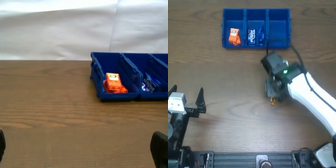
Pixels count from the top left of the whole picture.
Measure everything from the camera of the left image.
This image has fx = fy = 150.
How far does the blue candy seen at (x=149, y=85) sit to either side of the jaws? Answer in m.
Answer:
0.197 m to the right, more or less.
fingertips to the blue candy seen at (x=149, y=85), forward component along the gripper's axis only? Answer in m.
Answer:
Approximately 0.337 m.
